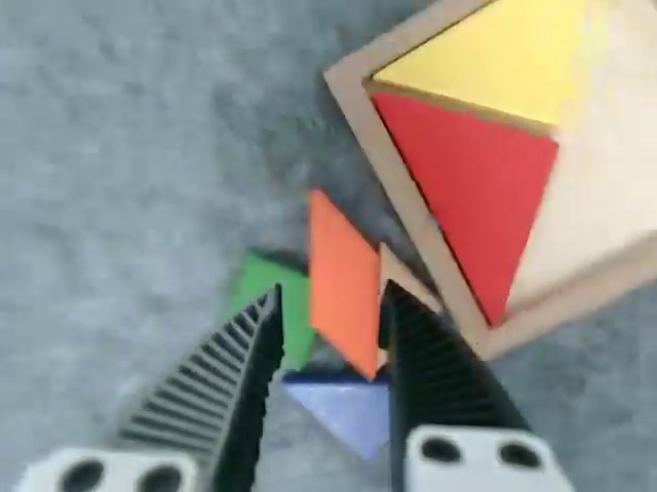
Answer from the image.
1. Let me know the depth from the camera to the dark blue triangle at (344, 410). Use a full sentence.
The dark blue triangle at (344, 410) has a depth from the camera of 17.8 cm.
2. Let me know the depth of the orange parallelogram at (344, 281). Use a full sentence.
The orange parallelogram at (344, 281) has a depth from the camera of 16.1 cm.
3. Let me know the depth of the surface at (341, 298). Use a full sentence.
The surface at (341, 298) has a depth from the camera of 16.1 cm.
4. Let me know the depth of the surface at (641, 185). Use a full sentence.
The surface at (641, 185) has a depth from the camera of 16.8 cm.
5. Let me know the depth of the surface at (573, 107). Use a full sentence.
The surface at (573, 107) has a depth from the camera of 16.3 cm.
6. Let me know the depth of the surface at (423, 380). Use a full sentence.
The surface at (423, 380) has a depth from the camera of 9.2 cm.
